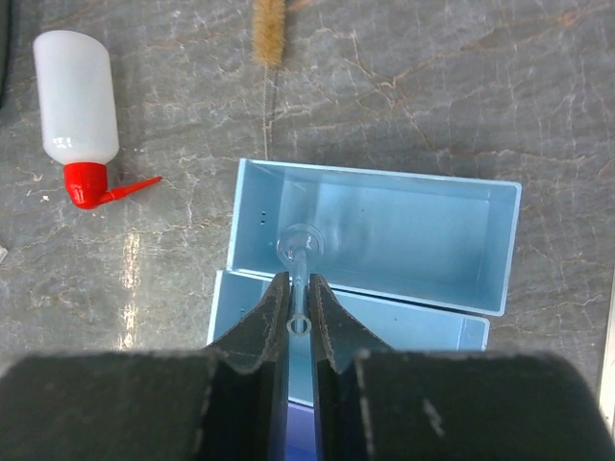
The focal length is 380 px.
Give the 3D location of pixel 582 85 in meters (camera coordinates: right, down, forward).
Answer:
(0.194, -0.102, 0.261)

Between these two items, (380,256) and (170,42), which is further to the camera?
(170,42)

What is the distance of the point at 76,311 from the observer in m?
0.369

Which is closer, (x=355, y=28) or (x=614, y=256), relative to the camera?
(x=614, y=256)

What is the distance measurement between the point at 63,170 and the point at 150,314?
148 mm

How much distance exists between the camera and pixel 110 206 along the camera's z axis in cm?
36.1

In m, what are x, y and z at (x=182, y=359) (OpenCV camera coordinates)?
(-0.013, 0.014, 0.040)

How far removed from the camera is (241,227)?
0.247 m

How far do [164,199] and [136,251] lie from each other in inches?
2.23

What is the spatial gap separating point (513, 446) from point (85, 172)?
1.186 feet

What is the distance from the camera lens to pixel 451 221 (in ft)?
0.903

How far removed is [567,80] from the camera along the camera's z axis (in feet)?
0.863

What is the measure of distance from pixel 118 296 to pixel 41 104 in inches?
7.21

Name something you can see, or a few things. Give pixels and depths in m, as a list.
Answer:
- light-blue bins (404, 225): 0.285 m

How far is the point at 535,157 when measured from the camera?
267 mm

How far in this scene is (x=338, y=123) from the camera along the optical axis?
30.5 cm

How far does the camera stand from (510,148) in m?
0.272

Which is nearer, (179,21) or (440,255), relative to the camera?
(440,255)
